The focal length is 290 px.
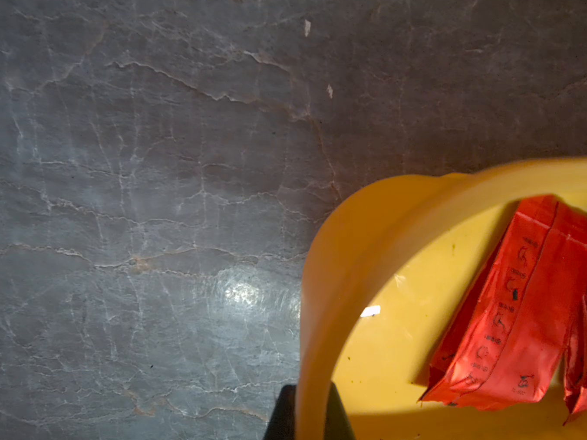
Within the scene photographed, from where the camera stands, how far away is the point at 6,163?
166mm

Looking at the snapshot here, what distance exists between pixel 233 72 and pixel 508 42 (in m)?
0.133

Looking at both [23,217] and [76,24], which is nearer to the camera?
[76,24]

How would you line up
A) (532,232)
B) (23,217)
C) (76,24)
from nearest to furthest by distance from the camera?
1. (532,232)
2. (76,24)
3. (23,217)

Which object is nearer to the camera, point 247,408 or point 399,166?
point 399,166

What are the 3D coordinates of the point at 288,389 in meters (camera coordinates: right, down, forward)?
(-0.001, 0.048, 0.086)

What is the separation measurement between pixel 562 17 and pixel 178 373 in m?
0.275

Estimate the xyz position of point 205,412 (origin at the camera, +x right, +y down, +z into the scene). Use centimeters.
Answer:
(-5.8, 12.0, 19.2)

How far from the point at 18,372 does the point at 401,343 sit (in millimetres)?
239

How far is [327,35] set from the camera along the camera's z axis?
0.467 ft

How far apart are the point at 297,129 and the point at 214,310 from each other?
10.9 cm

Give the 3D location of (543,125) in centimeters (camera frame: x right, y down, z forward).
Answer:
(12.8, -4.5, 14.3)

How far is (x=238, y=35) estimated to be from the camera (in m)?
0.145

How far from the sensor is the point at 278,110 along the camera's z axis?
15.1cm

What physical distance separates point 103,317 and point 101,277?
0.025m

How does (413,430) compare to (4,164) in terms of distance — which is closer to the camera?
(413,430)

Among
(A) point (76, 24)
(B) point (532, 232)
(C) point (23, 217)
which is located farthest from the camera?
(C) point (23, 217)

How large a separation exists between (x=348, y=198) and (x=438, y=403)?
0.110 meters

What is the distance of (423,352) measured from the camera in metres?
0.135

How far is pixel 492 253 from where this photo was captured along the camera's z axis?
0.125 metres

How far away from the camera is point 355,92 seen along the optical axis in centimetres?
14.7

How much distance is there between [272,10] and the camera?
0.142 metres

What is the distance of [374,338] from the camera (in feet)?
0.433
